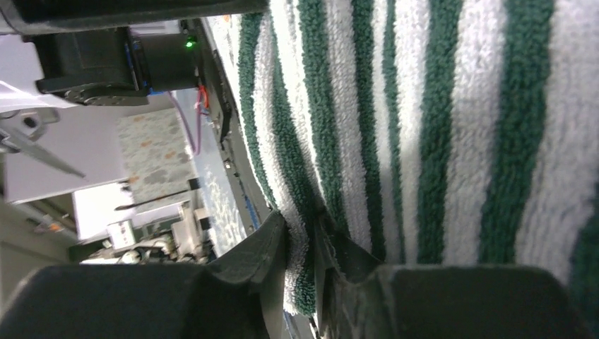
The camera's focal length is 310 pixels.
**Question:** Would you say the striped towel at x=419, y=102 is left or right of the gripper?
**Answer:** My answer: right.

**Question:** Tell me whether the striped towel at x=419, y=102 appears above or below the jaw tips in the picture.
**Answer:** In the picture, the striped towel at x=419, y=102 is above the jaw tips.

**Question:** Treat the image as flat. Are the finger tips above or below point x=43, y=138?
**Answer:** The finger tips appear below point x=43, y=138 in the image.

